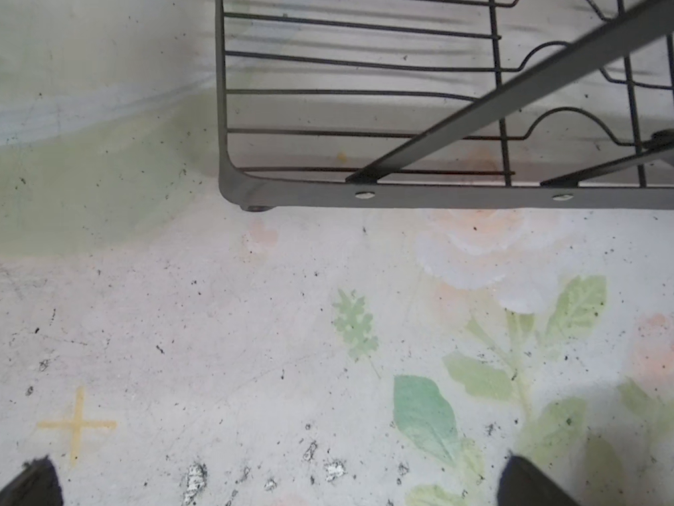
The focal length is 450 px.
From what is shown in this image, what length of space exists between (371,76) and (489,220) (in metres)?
0.103

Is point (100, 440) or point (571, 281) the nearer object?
point (100, 440)

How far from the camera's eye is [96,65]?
0.667 feet

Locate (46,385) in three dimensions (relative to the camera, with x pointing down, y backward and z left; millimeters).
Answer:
(56, -189, 131)

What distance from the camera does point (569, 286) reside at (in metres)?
0.289

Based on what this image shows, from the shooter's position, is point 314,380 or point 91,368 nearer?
point 91,368

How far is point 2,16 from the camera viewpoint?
19.0 centimetres

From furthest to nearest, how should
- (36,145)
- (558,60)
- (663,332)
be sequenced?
(663,332) → (36,145) → (558,60)

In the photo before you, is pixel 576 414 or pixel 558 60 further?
pixel 576 414

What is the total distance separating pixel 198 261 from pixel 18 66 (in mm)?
120

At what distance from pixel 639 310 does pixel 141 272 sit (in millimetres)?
297

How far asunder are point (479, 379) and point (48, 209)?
0.238 meters

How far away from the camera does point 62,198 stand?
0.195 meters

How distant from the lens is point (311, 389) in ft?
0.758

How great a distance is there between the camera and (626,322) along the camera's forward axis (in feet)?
0.987

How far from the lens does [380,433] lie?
9.53 inches

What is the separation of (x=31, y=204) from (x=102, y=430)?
4.03 inches

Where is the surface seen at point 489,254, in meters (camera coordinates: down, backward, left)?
(0.000, -0.271, -0.085)

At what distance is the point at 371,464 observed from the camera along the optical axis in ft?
0.786

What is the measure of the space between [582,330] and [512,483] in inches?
8.55

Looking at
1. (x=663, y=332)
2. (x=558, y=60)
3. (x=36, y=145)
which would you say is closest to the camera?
(x=558, y=60)

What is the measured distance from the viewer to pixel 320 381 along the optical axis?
0.764 ft

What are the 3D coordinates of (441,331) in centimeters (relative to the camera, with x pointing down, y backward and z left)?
(4.0, -25.8, -5.5)
